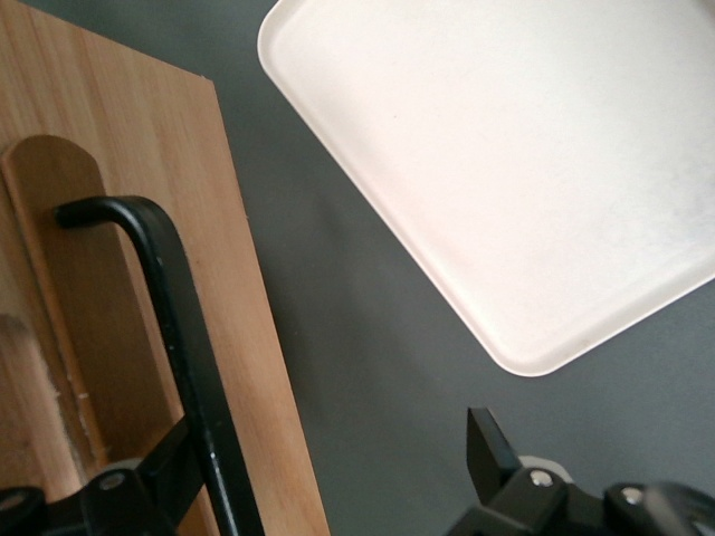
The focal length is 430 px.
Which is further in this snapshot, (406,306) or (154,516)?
(406,306)

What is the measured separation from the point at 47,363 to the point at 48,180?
0.186 feet

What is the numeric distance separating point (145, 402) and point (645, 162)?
0.351 meters

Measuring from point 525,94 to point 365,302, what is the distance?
21.8 centimetres

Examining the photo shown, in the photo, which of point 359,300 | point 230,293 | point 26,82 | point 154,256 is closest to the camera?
point 154,256

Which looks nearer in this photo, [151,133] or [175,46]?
[151,133]

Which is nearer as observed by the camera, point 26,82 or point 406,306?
point 26,82

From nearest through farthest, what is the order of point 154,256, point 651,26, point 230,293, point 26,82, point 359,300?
point 154,256 → point 26,82 → point 230,293 → point 651,26 → point 359,300

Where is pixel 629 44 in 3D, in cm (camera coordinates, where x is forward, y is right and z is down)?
(30.3, 19.0, -16.0)

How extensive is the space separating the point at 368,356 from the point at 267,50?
0.959 feet

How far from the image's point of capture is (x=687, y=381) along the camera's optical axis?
1.104 ft

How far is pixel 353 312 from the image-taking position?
16.01 inches

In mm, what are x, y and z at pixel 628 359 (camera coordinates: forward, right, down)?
(346, 215, 73)

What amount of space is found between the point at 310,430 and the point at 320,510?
0.219 m

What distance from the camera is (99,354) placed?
0.449 feet

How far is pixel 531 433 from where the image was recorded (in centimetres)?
38.1

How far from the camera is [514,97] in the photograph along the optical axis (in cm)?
33.1

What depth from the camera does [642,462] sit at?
359 mm

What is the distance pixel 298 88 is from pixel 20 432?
32.9 centimetres

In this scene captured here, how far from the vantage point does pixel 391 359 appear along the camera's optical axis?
15.93 inches

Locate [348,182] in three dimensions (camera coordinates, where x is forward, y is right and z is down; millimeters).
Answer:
(383, -13, -76)

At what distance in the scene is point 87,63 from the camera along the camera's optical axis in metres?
0.170

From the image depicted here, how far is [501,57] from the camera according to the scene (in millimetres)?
328
